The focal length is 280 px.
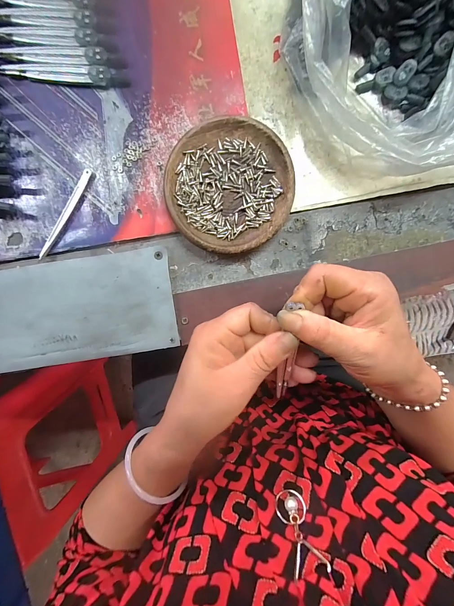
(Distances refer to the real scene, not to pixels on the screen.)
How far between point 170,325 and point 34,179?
0.592 ft

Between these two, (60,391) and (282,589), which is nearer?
(282,589)

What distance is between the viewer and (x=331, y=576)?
0.170 m

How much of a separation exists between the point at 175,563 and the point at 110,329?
0.184 metres

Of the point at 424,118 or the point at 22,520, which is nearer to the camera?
the point at 424,118

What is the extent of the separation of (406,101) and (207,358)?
0.960ft

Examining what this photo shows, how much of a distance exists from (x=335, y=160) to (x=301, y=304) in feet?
0.512

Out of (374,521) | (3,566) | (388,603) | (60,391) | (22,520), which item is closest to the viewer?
(388,603)

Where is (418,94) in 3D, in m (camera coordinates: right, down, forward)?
(0.176, -0.192, 0.251)

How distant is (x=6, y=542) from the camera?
0.438m

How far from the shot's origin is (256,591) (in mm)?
172

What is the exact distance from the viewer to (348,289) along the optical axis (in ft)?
0.611

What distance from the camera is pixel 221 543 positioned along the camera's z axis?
0.191m

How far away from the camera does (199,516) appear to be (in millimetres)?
210

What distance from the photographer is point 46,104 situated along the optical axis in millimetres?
246

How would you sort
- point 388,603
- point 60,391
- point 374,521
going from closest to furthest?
point 388,603
point 374,521
point 60,391

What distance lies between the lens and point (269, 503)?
0.697 ft

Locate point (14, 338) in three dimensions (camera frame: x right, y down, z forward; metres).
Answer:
(-0.196, 0.033, 0.254)

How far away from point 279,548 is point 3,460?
0.497 m

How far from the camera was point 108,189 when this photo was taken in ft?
0.832

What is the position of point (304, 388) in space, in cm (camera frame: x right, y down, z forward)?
(8.7, 9.7, 31.0)

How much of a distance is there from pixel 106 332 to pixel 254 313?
143 mm
